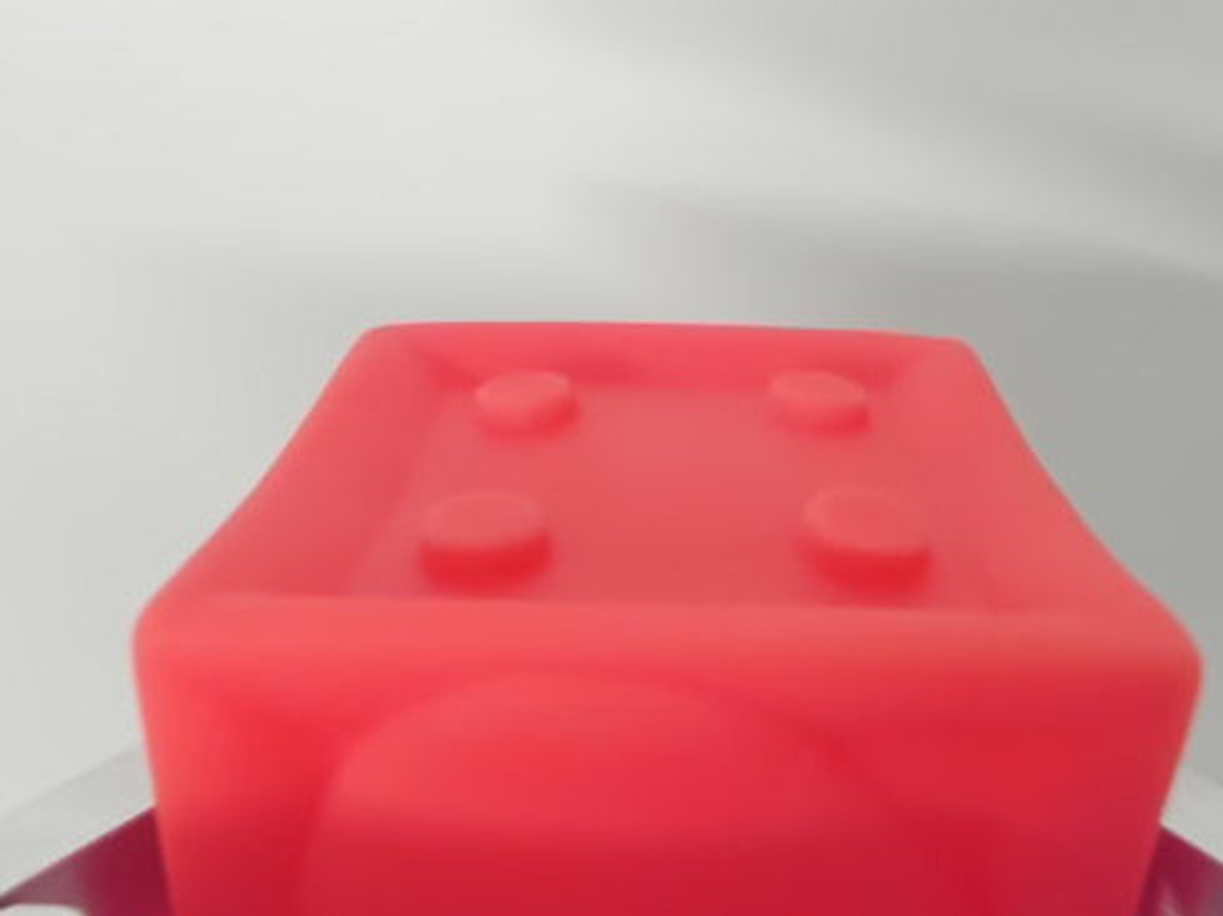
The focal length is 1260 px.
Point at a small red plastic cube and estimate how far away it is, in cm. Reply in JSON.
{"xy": [640, 625], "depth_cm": 6.7}
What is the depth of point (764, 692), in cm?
6.8
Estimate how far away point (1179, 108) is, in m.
0.190
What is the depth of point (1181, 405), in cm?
20.3
